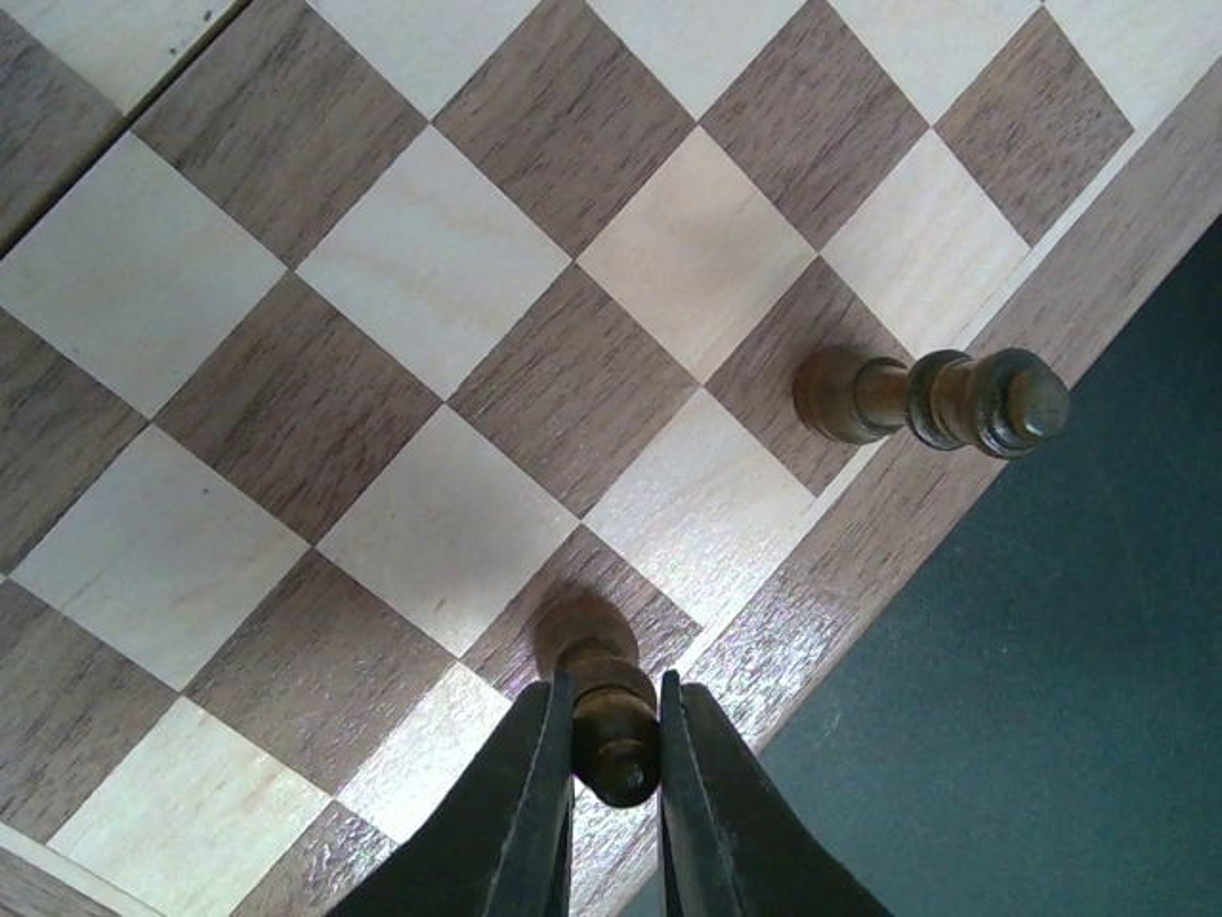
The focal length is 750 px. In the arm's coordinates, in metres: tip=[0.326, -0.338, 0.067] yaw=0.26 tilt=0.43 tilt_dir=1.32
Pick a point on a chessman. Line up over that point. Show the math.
Chessman: at (1003, 402)
Spot straight below the gripper: (618, 722)
Error right in the image: about 0.043 m
Error up in the image: about 0.040 m
Image right, in the arm's axes = (cos(yaw), sin(yaw)) = (cos(0.26), sin(0.26)) = (0.966, 0.257)
Image up, in the arm's axes = (-sin(yaw), cos(yaw)) = (-0.257, 0.966)
Move = error right * image right + error up * image up = 0.043 * (0.966, 0.257) + 0.040 * (-0.257, 0.966) = (0.031, 0.050) m
Goal = tip + move = (0.326, -0.338) + (0.031, 0.050) = (0.357, -0.288) m
Length of the move = sqrt(0.031^2 + 0.050^2) = 0.059 m
Lined up already (within 0.02 m)? 0.059 >= 0.02, so no
